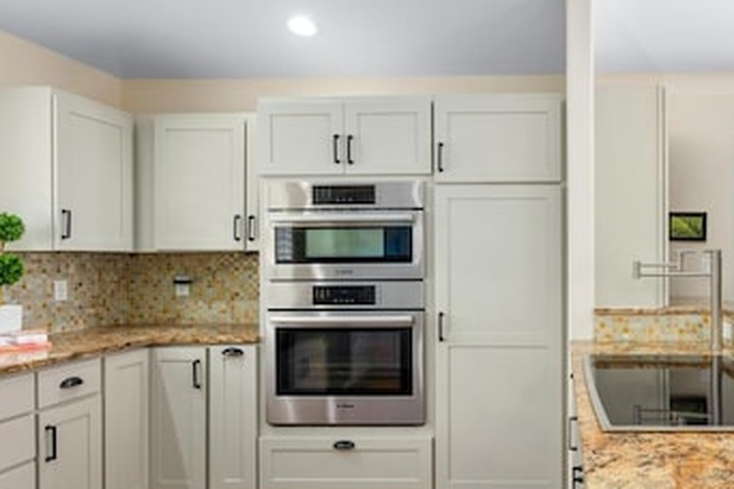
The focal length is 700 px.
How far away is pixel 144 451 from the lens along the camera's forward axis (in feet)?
11.6

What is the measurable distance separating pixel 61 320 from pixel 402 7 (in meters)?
2.33

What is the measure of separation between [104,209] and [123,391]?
3.03 ft

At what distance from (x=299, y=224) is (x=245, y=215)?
367 millimetres

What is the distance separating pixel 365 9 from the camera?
330 centimetres

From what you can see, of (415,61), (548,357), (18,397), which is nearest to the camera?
(18,397)

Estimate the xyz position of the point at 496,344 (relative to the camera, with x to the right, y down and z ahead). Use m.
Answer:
(0.63, 0.48, 3.29)

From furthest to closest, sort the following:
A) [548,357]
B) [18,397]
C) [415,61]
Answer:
1. [415,61]
2. [548,357]
3. [18,397]

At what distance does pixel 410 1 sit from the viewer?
317 centimetres

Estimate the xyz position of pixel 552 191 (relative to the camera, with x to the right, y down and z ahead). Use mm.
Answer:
(889, -250, 3249)

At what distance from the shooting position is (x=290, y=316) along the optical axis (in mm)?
3491

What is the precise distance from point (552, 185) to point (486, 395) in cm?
106

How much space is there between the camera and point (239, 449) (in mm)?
3515

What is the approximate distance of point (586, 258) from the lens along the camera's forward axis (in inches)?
114

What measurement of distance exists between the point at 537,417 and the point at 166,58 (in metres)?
2.73

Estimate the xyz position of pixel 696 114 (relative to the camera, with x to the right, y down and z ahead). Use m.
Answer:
(1.97, -0.78, 3.97)

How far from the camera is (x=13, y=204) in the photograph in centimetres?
347

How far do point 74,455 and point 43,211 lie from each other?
3.71 feet

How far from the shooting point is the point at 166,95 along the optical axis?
14.4 feet

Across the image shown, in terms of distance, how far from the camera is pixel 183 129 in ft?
12.6

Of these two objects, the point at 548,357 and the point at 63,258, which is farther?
the point at 63,258
